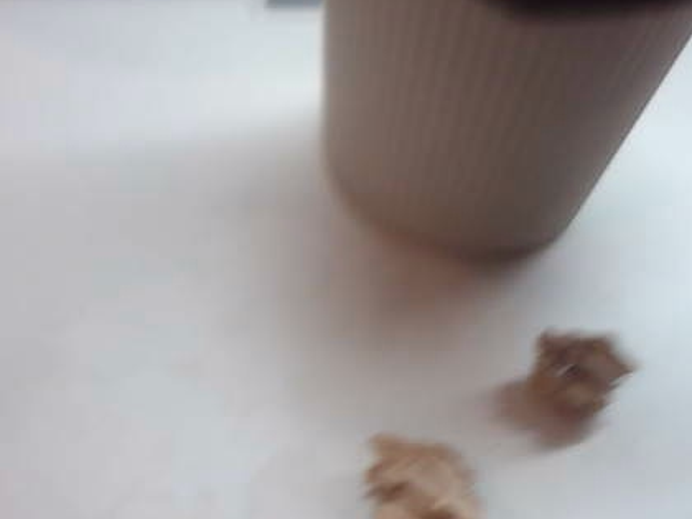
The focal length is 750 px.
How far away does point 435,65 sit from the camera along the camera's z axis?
373mm

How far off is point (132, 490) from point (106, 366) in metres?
0.073

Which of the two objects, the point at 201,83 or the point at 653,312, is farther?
the point at 201,83

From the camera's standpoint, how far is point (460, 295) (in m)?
0.466

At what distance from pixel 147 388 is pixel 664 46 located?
30.8 centimetres

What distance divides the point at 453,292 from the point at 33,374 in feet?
0.786

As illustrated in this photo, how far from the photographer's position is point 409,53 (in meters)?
0.380

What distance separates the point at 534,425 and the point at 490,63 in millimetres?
198

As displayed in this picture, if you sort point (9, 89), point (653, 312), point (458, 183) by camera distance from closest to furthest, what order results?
point (458, 183), point (653, 312), point (9, 89)

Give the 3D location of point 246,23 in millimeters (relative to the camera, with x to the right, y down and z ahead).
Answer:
(-78, -188, 624)

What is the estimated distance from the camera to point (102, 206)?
48.4 centimetres

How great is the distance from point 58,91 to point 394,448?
0.351m

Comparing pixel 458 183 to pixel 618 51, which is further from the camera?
pixel 458 183

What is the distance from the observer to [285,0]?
2.134 ft

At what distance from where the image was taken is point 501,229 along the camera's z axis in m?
0.454

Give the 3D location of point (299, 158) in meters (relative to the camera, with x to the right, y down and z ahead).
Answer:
(-0.032, -0.070, 0.530)

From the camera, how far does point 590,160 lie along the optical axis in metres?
0.410

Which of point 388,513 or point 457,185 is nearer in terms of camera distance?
point 388,513

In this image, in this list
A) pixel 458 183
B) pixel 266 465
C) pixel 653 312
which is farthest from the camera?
pixel 653 312

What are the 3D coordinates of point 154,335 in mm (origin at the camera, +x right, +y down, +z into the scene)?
(-105, 42, 426)

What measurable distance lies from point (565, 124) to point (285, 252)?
0.624ft

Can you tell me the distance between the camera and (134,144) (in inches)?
20.54

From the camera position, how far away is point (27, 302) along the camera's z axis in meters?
0.432
